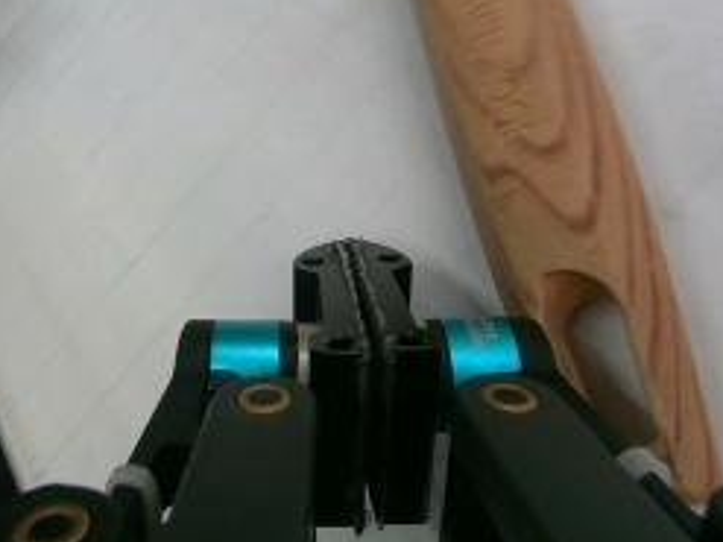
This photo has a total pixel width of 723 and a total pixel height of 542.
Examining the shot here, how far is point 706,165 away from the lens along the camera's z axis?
9.8cm

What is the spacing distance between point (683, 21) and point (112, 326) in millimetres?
122

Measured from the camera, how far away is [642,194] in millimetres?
97

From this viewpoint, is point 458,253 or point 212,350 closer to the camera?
point 212,350

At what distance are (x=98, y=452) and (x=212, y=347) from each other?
6.5 centimetres

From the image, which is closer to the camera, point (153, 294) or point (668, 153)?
point (668, 153)

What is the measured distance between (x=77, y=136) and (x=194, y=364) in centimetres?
11.7

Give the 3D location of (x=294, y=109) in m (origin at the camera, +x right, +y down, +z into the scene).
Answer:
(-0.015, -0.035, 0.136)

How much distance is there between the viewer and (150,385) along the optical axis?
0.126m

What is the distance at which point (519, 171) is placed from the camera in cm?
8.7

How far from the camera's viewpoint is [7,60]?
0.658ft

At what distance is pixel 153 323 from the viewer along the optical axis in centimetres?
13.2

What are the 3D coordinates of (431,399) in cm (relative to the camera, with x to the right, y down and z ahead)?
(0.8, 1.5, 7.4)

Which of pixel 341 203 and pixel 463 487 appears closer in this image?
pixel 463 487

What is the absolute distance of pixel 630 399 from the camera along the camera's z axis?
7.9 centimetres

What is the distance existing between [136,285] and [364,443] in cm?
8.2

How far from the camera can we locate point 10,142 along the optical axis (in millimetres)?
182

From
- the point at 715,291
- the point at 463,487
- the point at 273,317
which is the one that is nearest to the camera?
the point at 463,487

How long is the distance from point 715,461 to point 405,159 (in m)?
0.067

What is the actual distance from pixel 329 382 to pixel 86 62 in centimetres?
14.9

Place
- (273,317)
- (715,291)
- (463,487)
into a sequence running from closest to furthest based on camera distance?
(463,487) → (715,291) → (273,317)

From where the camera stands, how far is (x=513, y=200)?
0.287 ft

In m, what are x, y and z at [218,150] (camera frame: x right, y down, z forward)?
(-0.033, -0.027, 0.142)
